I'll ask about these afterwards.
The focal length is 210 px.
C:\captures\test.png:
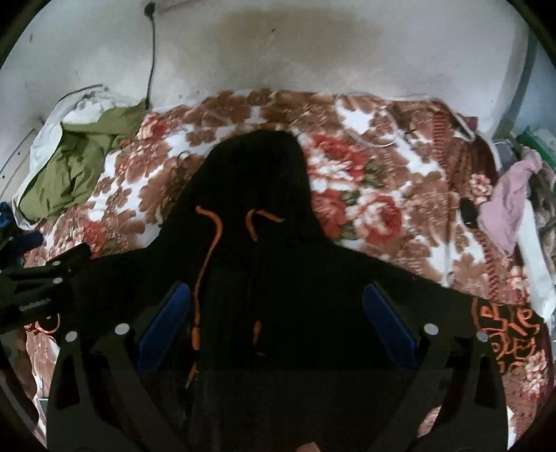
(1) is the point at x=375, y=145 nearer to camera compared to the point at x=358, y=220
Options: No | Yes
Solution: No
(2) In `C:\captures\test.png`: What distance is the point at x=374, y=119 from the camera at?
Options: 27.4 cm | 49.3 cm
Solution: 49.3 cm
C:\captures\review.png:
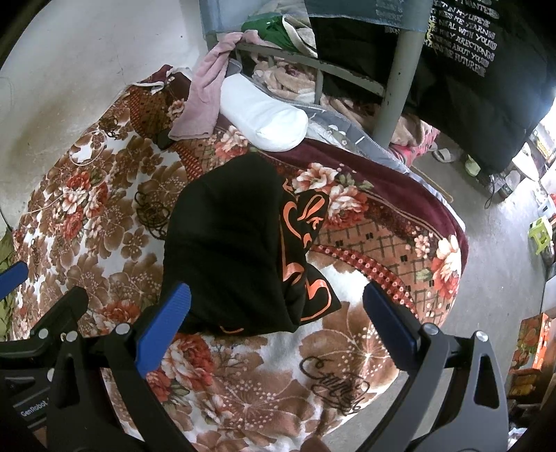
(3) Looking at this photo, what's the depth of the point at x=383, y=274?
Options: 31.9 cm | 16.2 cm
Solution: 31.9 cm
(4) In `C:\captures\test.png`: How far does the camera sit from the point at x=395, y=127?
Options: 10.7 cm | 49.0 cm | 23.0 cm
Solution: 49.0 cm
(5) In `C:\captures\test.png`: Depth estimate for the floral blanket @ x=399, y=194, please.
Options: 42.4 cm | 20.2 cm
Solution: 42.4 cm
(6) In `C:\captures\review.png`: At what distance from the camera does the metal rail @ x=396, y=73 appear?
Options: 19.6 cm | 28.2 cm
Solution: 28.2 cm
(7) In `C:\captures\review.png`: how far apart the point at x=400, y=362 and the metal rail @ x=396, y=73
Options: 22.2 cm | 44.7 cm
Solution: 44.7 cm
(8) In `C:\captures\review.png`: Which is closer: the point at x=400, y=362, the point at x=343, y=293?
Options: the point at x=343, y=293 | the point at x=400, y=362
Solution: the point at x=400, y=362
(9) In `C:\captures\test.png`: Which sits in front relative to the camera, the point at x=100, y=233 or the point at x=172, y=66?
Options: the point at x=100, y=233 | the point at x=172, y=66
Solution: the point at x=100, y=233
